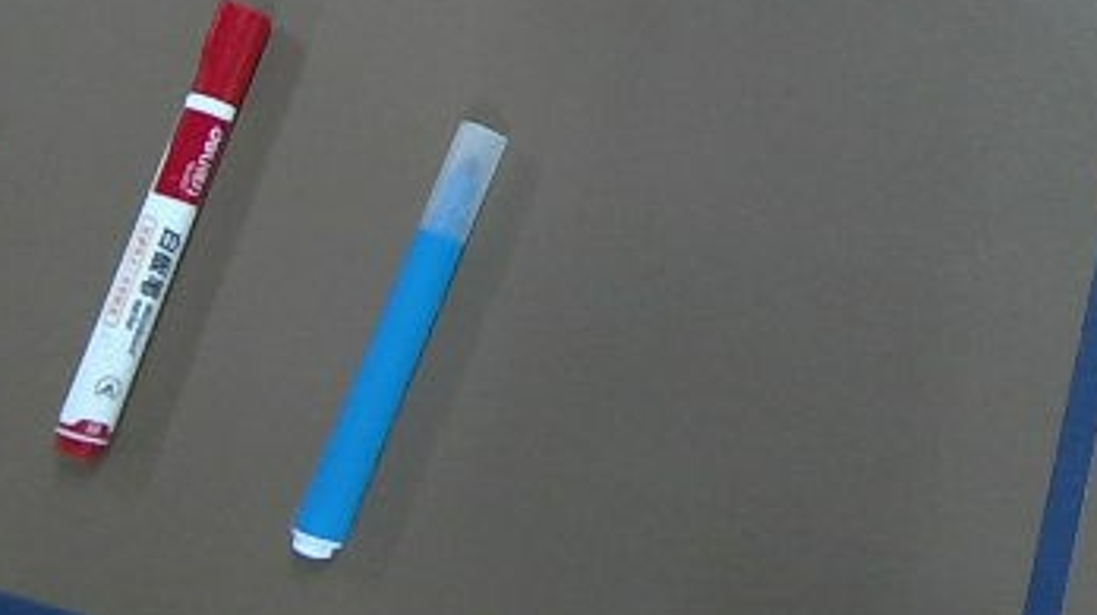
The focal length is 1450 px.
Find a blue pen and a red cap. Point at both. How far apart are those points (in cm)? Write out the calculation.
Blue pen: pixel (420, 294), depth ≈ 43.1 cm
Red cap: pixel (237, 36), depth ≈ 45.5 cm
Gap across the image ≈ 10.1 cm
Depth gap = 45.5 - 43.1 = 2.4 cm
Total distance = √(gap across the image² + depth gap²) = √(10.1² + 2.4²) = 10.4 cm
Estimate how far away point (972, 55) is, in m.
0.44
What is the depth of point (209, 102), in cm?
44.9
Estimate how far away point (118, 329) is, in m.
0.43
